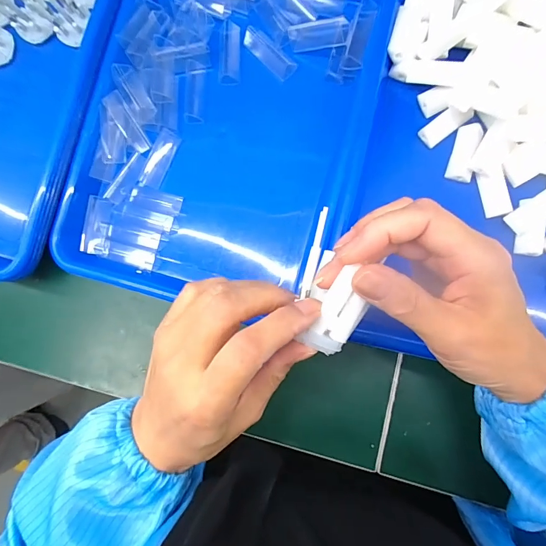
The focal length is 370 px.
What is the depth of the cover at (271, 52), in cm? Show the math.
Edge pixels: (246, 30), (291, 74)
Actual size ≈ 5.9 cm
Size in the image = √((291 - 246)² + (74 - 30)²) = 63 px
Depth = focal length · actual size / size in the image = 370 · 5.9 / 63 = 34.7 cm
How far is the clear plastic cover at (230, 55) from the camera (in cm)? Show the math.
Edge pixels: (229, 19), (227, 84)
Actual size ≈ 6.2 cm
Size in the image = √((229 - 227)² + (84 - 19)²) = 65 px
Depth = focal length · actual size / size in the image = 370 · 6.2 / 65 = 35.3 cm
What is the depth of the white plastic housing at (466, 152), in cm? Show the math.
Edge pixels: (473, 122), (457, 181)
Actual size ≈ 5.1 cm
Size in the image = √((473 - 457)² + (181 - 122)²) = 61 px
Depth = focal length · actual size / size in the image = 370 · 5.1 / 61 = 30.9 cm
